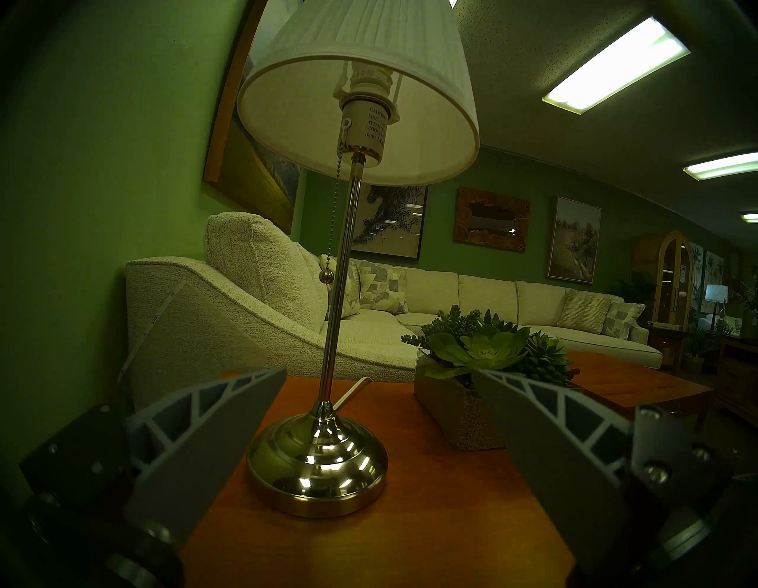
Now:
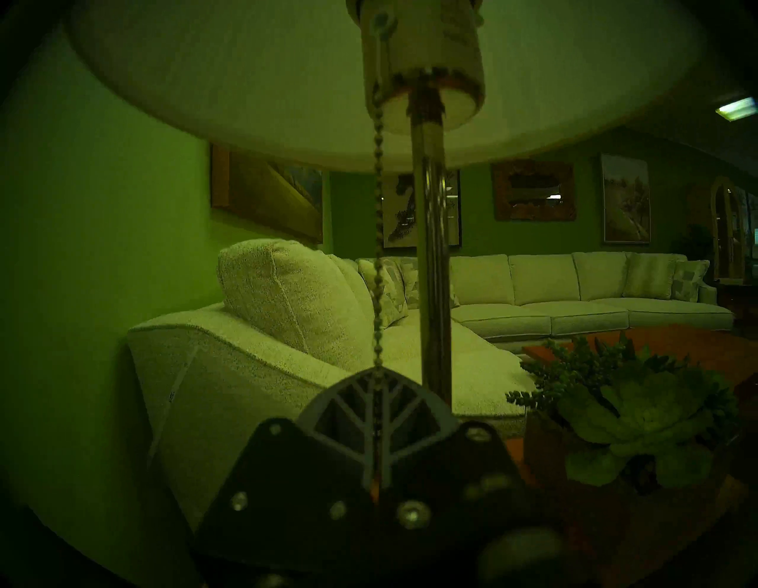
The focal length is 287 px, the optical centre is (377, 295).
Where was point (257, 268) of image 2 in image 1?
[239, 233]
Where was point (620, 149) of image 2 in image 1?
[577, 195]
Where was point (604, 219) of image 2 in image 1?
[551, 255]
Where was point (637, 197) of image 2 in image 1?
[586, 240]
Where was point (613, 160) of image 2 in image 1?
[569, 204]
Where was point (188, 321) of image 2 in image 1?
[178, 262]
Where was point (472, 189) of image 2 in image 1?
[435, 211]
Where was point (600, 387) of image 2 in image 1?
[461, 336]
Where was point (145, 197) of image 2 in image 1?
[157, 162]
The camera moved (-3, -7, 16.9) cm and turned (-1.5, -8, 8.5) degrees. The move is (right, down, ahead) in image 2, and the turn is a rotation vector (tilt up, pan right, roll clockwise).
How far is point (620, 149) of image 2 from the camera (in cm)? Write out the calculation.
In image 1: (577, 195)
Lens distortion: too large to triangulate
Depth ≈ 270.8 cm
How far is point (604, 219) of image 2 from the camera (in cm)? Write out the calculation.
In image 1: (551, 255)
Lens distortion: too large to triangulate
Depth ≈ 277.5 cm
